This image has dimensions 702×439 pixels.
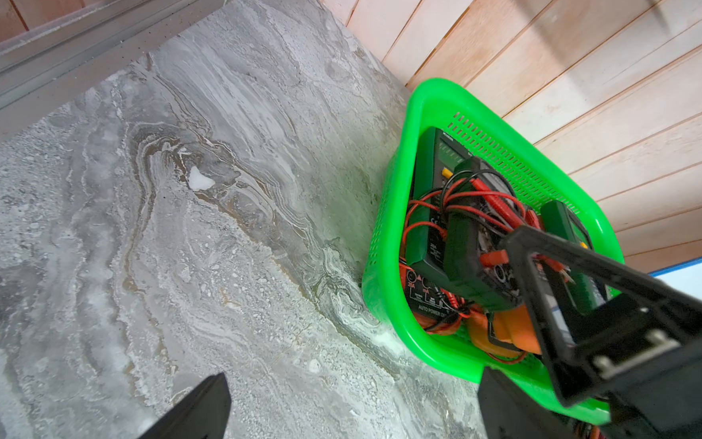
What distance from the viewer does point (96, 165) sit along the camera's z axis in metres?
0.20

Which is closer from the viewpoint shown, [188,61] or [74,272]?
[74,272]

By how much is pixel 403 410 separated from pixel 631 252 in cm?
50.6

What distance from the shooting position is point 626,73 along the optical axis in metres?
0.31

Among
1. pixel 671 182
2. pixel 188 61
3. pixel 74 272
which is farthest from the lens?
pixel 671 182

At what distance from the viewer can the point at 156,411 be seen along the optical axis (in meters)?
0.17

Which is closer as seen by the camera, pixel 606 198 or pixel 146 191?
pixel 146 191

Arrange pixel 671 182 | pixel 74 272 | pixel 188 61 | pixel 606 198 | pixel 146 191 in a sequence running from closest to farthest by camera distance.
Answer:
pixel 74 272 < pixel 146 191 < pixel 188 61 < pixel 671 182 < pixel 606 198

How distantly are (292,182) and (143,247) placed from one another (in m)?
0.13

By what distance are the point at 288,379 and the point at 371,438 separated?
92mm

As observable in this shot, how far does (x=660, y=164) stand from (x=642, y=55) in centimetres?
15.2

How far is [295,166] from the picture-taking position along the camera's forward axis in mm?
281

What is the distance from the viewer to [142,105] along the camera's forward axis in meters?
0.23

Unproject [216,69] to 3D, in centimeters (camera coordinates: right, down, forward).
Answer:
(-13.3, -14.0, 27.5)

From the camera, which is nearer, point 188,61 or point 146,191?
point 146,191

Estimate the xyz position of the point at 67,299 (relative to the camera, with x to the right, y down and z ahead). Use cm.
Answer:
(-18.2, 4.8, 17.2)

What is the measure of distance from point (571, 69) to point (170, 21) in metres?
0.45

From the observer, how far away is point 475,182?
20.2 cm

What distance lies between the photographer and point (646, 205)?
40.2 centimetres

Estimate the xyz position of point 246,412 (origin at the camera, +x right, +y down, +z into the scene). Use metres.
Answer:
(-0.078, 0.135, 0.195)

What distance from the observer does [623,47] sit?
0.30m

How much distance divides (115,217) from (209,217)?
0.06m

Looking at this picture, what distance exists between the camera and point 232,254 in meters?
0.23
